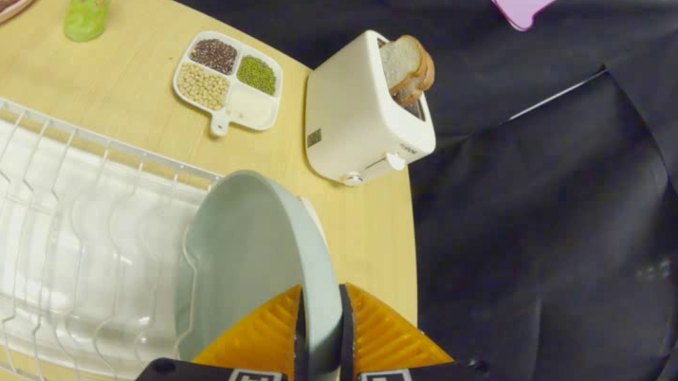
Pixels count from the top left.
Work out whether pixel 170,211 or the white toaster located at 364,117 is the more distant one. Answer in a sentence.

Measured from the camera, the farther of pixel 170,211 and the white toaster located at 364,117 is the white toaster located at 364,117.

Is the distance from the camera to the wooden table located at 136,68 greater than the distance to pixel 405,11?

no

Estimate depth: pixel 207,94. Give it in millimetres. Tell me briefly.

The distance between the lens and pixel 207,94 is 399 millimetres.

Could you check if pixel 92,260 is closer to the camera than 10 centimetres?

no

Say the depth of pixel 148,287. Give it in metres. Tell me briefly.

The camera is separated from pixel 148,287 by 0.26 metres.

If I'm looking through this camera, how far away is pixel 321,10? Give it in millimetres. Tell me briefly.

The distance from the camera to pixel 321,10 is 498 millimetres.

